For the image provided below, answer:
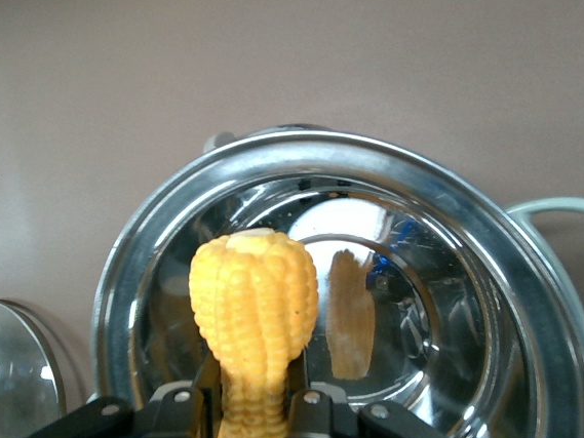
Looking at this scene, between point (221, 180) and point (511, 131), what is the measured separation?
0.202 m

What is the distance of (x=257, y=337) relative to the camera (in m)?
0.131

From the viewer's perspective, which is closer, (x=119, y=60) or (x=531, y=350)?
(x=531, y=350)

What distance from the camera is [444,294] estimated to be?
0.820 feet

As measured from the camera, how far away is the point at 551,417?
0.155 meters

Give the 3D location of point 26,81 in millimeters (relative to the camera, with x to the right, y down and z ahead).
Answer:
(-280, -145, 412)

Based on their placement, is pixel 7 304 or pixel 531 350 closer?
pixel 531 350

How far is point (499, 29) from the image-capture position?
271mm

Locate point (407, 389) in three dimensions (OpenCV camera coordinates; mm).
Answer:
(78, 115, 265)

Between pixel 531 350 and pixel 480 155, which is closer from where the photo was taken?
pixel 531 350

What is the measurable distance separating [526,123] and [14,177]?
483 mm

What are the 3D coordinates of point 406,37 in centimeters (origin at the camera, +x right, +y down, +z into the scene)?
(8.3, -13.2, 29.0)

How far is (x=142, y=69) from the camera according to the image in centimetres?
36.5

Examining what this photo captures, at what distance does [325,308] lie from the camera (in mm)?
287

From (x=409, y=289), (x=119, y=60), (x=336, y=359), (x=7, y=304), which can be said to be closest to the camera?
(x=409, y=289)

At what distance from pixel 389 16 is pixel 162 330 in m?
0.269

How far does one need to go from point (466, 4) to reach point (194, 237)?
0.244 meters

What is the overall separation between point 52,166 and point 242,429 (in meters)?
0.376

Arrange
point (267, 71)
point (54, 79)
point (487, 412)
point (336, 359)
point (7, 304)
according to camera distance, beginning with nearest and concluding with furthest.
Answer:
point (487, 412)
point (336, 359)
point (267, 71)
point (54, 79)
point (7, 304)

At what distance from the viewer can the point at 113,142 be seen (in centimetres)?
37.8

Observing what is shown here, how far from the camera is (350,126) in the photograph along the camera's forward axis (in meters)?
0.305

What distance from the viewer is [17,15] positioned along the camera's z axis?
41.2 cm

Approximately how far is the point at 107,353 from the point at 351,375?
0.538 feet
